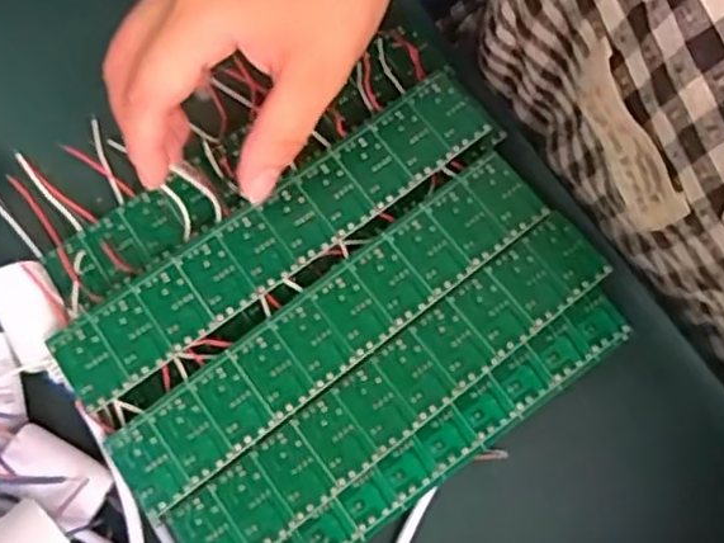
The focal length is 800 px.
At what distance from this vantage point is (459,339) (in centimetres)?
32.6

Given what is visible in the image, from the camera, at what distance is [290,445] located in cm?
32.2

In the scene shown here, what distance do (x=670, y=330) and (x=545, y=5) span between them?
0.513ft

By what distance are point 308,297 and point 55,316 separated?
108mm

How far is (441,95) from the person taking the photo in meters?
0.350

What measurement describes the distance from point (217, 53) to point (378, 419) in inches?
6.00

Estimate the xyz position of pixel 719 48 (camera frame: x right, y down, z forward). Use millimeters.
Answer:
(94, -59, 206)

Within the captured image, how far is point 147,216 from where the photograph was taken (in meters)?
0.369

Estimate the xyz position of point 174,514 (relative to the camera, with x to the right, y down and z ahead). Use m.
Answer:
(-0.073, 0.095, 0.317)

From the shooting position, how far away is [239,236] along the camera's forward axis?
34.2cm

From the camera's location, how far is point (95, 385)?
12.81 inches

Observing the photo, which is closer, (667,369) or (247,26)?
(247,26)

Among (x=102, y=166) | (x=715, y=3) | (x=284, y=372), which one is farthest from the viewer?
(x=102, y=166)

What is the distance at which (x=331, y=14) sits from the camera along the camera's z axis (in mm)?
304

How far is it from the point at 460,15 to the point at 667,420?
28.6 centimetres

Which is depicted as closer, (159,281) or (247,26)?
(247,26)

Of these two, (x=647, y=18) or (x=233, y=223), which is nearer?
(x=647, y=18)

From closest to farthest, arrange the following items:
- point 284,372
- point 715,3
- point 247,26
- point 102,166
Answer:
point 715,3
point 247,26
point 284,372
point 102,166

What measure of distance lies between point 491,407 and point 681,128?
152 mm

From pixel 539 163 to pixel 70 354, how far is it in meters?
0.226

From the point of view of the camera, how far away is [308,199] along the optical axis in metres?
0.344

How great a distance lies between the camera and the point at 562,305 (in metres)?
0.324

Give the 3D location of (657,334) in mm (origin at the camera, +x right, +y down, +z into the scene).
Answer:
(130, 28, 344)
